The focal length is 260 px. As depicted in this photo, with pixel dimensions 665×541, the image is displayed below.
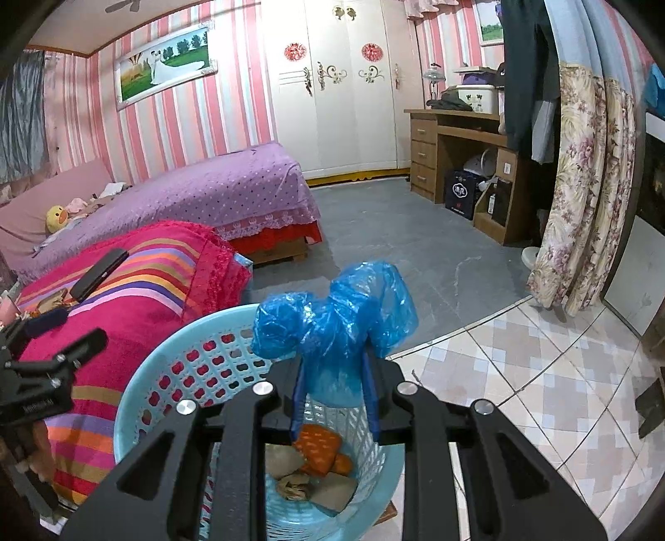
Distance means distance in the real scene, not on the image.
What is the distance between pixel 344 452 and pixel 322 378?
0.991ft

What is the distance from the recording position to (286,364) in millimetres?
90

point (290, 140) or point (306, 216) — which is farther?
point (290, 140)

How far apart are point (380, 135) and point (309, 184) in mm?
894

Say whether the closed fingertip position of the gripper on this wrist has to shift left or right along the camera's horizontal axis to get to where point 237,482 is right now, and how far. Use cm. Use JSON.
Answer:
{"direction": "left", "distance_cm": 2.2}

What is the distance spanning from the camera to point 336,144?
7.434 ft

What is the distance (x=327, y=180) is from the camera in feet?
7.994

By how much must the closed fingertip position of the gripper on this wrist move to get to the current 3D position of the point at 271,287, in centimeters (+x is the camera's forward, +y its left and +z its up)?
(101.6, 28.4, -3.0)

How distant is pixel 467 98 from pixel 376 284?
2101 mm

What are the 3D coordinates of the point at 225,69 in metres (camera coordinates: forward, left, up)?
(1.989, 1.207, 2.264)

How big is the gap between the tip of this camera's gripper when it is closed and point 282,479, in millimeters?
274

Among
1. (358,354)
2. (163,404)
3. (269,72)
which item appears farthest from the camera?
(269,72)

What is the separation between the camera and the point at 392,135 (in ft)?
7.628

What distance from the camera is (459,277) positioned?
1.068m

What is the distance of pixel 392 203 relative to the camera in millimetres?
1893

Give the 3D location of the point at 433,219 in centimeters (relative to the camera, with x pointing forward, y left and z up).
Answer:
(159.8, -66.7, 35.5)

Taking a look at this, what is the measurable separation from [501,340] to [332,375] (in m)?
0.900

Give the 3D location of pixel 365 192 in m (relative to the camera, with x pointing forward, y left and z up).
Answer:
(2.161, -0.274, 0.702)

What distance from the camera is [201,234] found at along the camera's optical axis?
1.681ft

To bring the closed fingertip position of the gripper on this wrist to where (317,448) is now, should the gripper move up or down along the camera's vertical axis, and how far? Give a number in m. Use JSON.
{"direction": "down", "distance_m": 0.215}

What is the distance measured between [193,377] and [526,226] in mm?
1667

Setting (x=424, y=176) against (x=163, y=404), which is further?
(x=424, y=176)

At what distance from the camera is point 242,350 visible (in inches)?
10.65

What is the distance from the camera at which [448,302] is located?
95.1 centimetres

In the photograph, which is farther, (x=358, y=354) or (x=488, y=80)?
(x=488, y=80)

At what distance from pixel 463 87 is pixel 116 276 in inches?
88.74

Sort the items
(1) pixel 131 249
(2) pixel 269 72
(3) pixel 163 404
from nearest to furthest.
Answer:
(3) pixel 163 404 < (1) pixel 131 249 < (2) pixel 269 72
